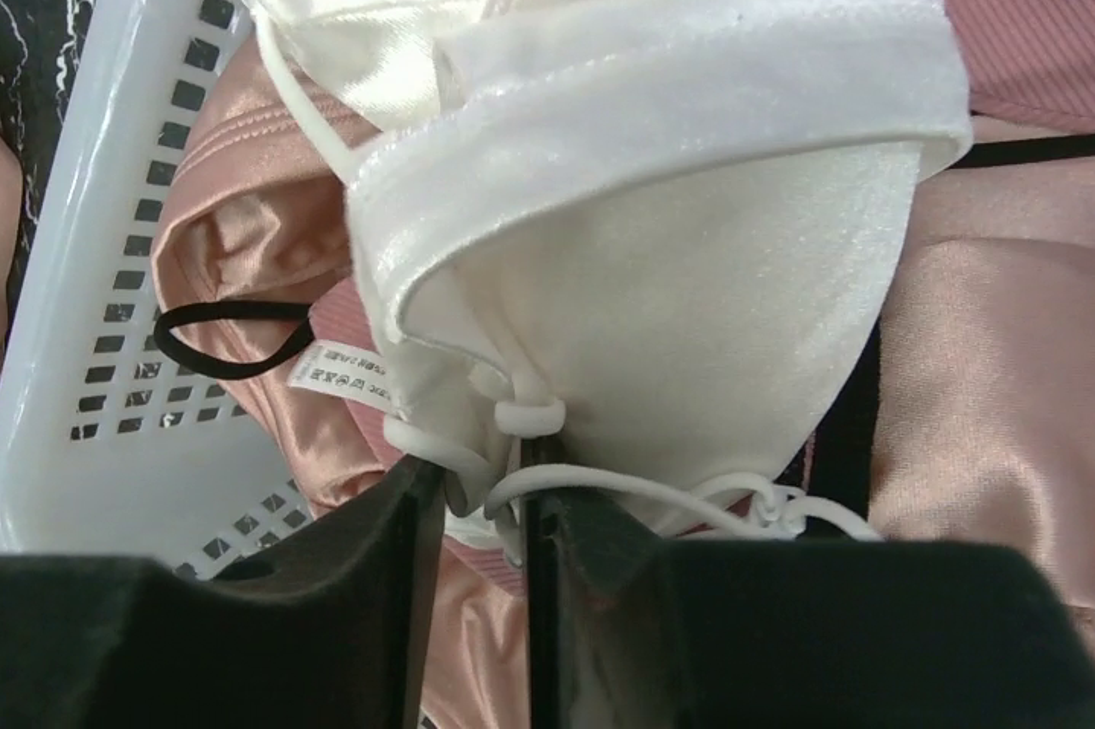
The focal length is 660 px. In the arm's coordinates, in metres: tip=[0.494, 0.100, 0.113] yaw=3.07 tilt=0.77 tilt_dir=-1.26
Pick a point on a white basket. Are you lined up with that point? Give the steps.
White basket: pixel (134, 469)
Where the gripper would land, going straight down: (482, 446)
Offset right in the image: about -0.129 m
Offset up in the image: about -0.025 m
Image right, in the arm's axes = (cos(yaw), sin(yaw)) = (cos(3.07), sin(3.07)) = (-0.997, 0.072)
Image up, in the arm's axes = (-sin(yaw), cos(yaw)) = (-0.072, -0.997)
Move = offset right * image right + offset up * image up = -0.129 * (-0.997, 0.072) + (-0.025) * (-0.072, -0.997) = (0.130, 0.016) m
Target = tip + move = (0.494, 0.100) + (0.130, 0.016) = (0.624, 0.116) m
Length of the move = sqrt(0.130^2 + 0.016^2) = 0.131 m
Lined up (within 0.02 m)? 0.131 >= 0.02, so no
